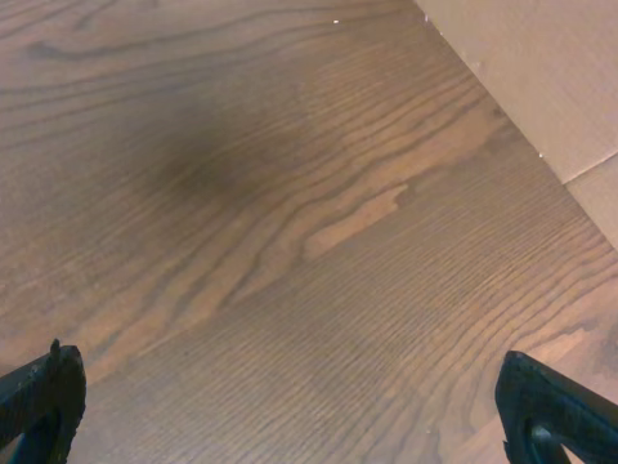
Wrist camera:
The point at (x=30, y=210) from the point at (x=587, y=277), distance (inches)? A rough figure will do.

19 in

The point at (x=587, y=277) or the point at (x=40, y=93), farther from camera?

the point at (x=587, y=277)

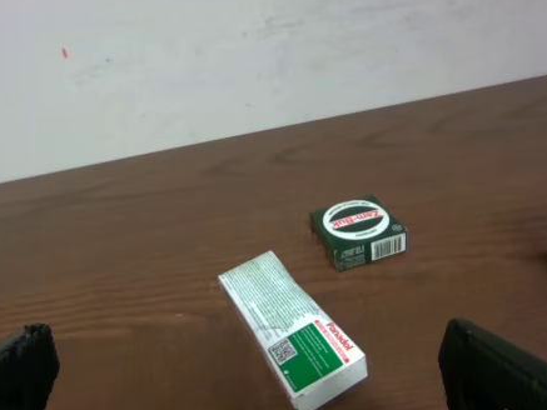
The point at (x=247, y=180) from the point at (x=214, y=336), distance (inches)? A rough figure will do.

9 in

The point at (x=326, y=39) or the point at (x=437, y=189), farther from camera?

the point at (x=326, y=39)

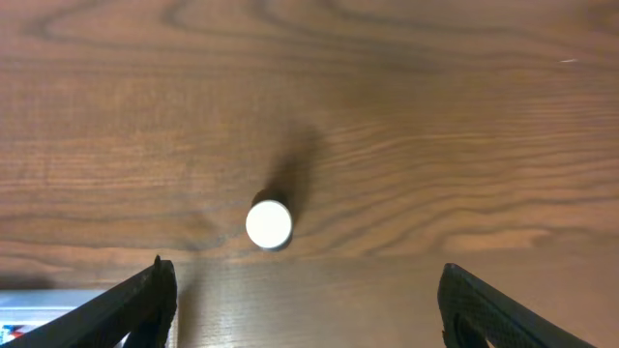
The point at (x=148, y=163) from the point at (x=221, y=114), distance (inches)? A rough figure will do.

3 in

